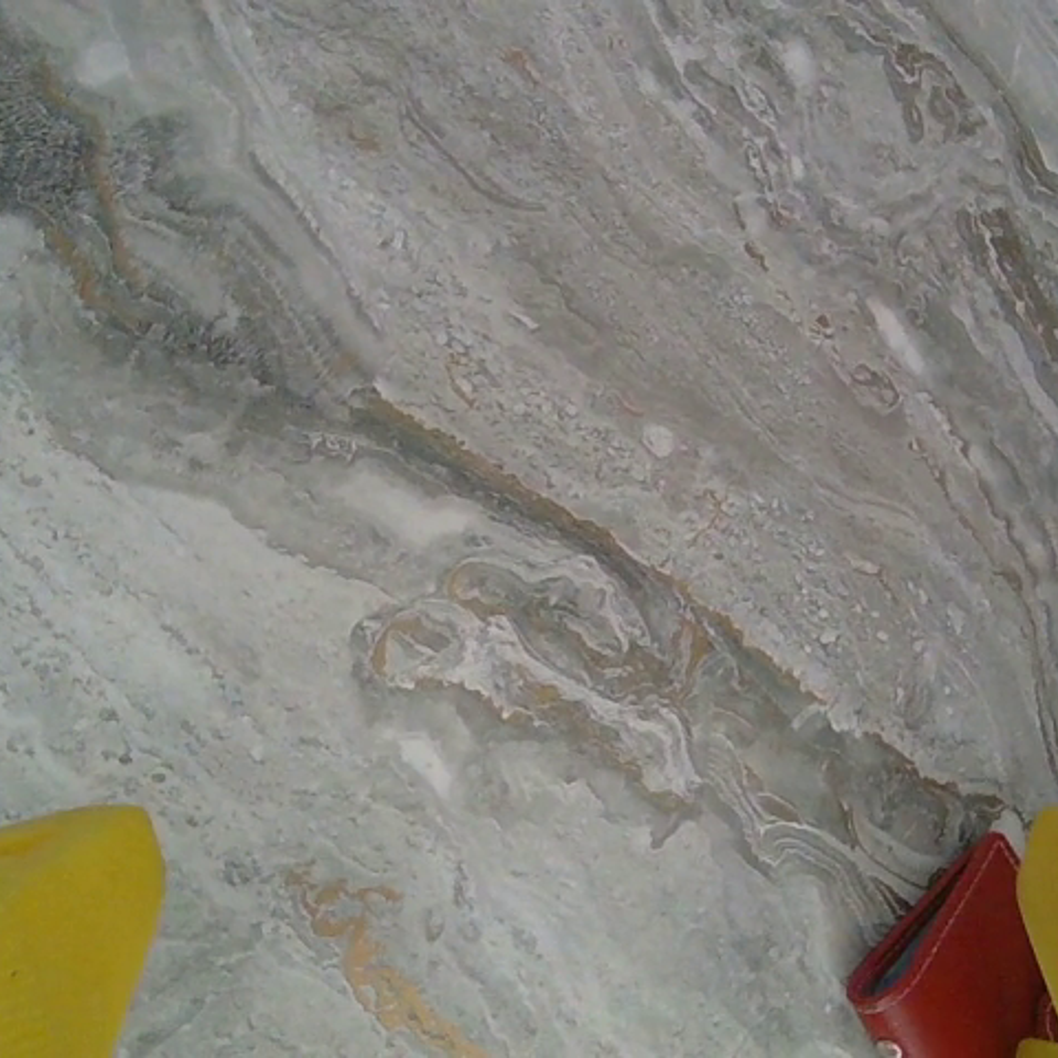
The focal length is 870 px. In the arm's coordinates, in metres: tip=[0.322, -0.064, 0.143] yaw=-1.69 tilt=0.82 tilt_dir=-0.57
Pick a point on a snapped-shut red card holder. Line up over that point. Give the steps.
Snapped-shut red card holder: at (951, 986)
Going straight down, the gripper lands at: (357, 809)
Offset right in the picture ≈ 0.167 m
Offset up in the picture ≈ -0.050 m
Picture right, in the arm's axes = (cos(yaw), sin(yaw)) = (cos(-1.69), sin(-1.69)) = (-0.119, -0.993)
Picture up, in the arm's axes = (-sin(yaw), cos(yaw)) = (0.993, -0.119)
Move = offset right × picture right + offset up × picture up = 0.167 × (-0.119, -0.993) + (-0.050) × (0.993, -0.119) = (-0.070, -0.160) m
Goal = tip + move = (0.322, -0.064) + (-0.070, -0.160) = (0.252, -0.224) m
Length of the move = √((-0.070)² + (-0.160)²) = 0.175 m
Already lined up (within 0.02 m)? 0.175 ≥ 0.02, so no
